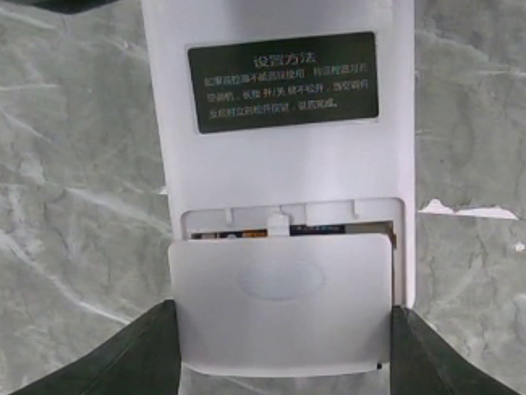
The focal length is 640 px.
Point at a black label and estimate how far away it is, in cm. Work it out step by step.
Position in the image: (314, 80)
Endpoints: (195, 91), (375, 74)
Size in the image = √((375 − 195)² + (91 − 74)²) = 181 px
True size ≈ 3.6 cm
Depth = focal length × true size / size in the image = 640 × 3.6 / 181 = 12.7 cm
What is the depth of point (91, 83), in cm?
14.4
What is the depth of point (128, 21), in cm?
14.0
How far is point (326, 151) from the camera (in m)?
0.132
